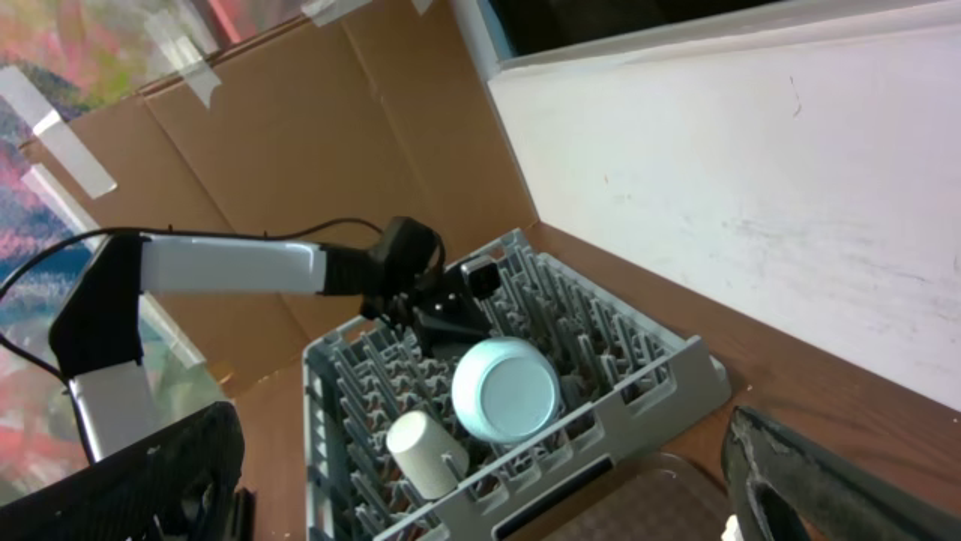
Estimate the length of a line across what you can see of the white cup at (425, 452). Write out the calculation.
Real size ≈ 6.6 cm
Opposite edges: (404, 474), (447, 432)
Size in the image = √((447 − 404)² + (474 − 432)²) = 60 px
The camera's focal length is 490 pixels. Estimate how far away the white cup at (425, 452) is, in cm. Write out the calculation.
Distance = focal length × real size / size in the image = 490 × 6.6 / 60 = 53.9 cm
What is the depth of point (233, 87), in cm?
89.3
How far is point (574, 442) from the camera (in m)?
0.514
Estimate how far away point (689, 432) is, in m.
0.547
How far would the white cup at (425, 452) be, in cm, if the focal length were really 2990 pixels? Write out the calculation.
Distance = focal length × real size / size in the image = 2990 × 6.6 / 60 = 328.9 cm
